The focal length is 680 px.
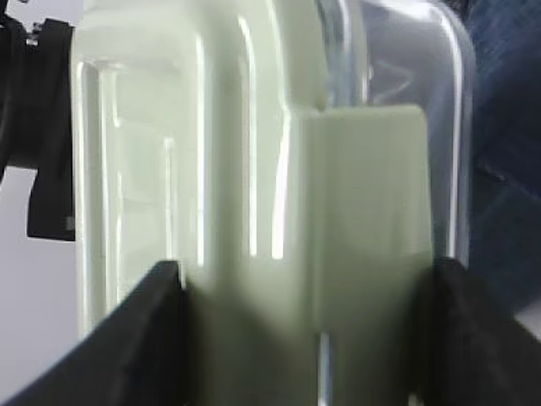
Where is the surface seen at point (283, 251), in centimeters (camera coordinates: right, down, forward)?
(0.2, 0.6, 8.8)

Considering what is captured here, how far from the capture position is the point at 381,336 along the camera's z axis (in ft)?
0.31

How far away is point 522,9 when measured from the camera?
0.21 metres

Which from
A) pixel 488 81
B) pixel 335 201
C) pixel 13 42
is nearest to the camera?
pixel 335 201

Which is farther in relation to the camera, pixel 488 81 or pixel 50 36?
pixel 50 36

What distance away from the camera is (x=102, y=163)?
145 mm

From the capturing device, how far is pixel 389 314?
0.10 metres

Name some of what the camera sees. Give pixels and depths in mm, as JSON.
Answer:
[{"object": "lunch box", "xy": [267, 131], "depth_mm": 88}]

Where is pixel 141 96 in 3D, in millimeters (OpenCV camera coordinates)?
(-23, -19, 125)

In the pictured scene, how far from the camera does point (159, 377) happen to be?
96mm

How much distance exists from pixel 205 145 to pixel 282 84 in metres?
0.01

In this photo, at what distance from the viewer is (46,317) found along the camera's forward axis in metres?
0.83

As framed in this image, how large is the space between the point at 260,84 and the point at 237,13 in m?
0.01

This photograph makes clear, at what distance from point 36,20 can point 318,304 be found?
682mm

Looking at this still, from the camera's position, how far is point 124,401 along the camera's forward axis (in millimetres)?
80

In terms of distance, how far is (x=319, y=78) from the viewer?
8.7cm

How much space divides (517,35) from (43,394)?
17.7 cm

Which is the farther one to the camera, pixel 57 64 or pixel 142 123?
pixel 57 64
